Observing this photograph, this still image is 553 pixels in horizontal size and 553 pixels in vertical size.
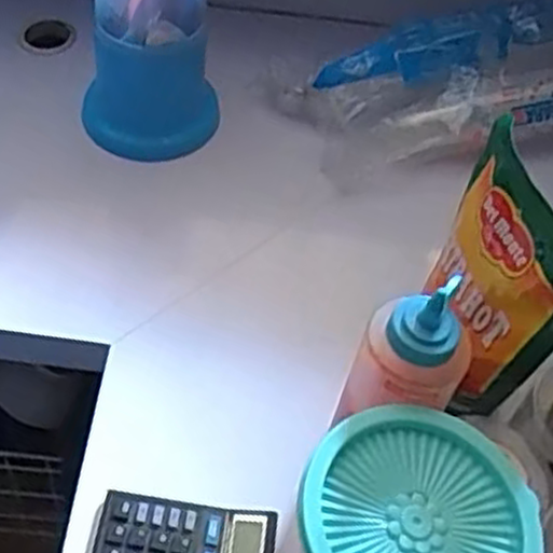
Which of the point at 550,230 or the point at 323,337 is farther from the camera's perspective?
the point at 323,337

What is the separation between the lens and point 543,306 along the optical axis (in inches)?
21.00

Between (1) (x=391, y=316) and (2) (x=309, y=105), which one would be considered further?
(2) (x=309, y=105)

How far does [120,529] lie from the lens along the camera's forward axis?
60.7 cm

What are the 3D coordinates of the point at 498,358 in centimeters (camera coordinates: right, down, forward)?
(15.4, 5.5, 58.2)

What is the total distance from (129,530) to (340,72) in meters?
0.512

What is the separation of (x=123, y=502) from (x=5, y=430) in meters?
0.517

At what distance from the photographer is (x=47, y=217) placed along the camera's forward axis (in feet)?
3.284

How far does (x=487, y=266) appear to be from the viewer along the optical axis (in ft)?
1.881

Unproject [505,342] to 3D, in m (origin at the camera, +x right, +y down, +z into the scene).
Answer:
(0.156, 0.043, 0.572)

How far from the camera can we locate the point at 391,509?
50.1cm

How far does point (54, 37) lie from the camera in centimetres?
93.6

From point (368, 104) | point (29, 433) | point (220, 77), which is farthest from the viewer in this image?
point (29, 433)

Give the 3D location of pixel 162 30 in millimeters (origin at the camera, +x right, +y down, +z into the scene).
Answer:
(-106, -228, 722)

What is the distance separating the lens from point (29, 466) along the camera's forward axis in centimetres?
109.3

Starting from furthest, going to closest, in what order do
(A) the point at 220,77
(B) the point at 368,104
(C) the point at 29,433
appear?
(C) the point at 29,433, (A) the point at 220,77, (B) the point at 368,104

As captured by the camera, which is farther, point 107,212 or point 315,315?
point 107,212

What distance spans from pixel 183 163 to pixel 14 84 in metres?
0.239

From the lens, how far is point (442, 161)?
85.5 cm

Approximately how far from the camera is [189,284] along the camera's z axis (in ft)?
3.035

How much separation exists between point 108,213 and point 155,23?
0.326 metres

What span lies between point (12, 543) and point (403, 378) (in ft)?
3.221

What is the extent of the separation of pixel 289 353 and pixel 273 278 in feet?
0.269
